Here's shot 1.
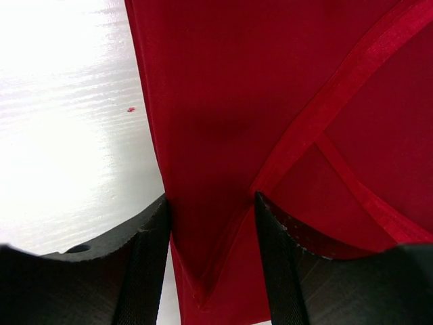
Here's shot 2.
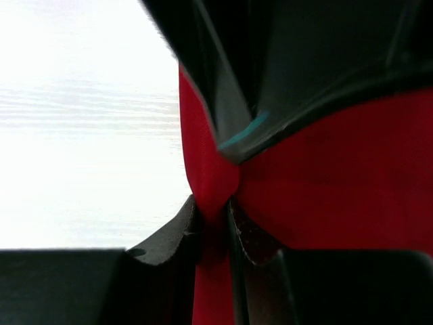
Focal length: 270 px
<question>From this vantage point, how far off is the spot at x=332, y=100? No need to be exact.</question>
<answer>Approximately 5 centimetres</answer>
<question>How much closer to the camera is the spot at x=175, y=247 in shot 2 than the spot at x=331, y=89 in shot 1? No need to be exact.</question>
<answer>7 centimetres</answer>
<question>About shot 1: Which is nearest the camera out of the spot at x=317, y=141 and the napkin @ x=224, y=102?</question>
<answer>The napkin @ x=224, y=102</answer>
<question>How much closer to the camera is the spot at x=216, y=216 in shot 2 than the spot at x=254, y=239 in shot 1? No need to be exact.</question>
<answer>3 centimetres</answer>
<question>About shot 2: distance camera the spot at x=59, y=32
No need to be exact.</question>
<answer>Approximately 15 centimetres</answer>
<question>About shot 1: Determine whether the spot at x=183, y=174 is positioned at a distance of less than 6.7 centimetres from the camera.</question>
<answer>No</answer>
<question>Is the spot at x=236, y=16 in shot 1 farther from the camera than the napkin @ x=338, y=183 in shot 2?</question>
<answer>No</answer>
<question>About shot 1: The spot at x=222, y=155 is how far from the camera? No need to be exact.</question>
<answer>Approximately 14 centimetres</answer>
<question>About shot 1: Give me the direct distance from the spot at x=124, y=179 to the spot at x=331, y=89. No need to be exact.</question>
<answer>Approximately 12 centimetres</answer>
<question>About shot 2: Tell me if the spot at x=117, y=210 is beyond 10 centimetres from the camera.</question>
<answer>Yes</answer>
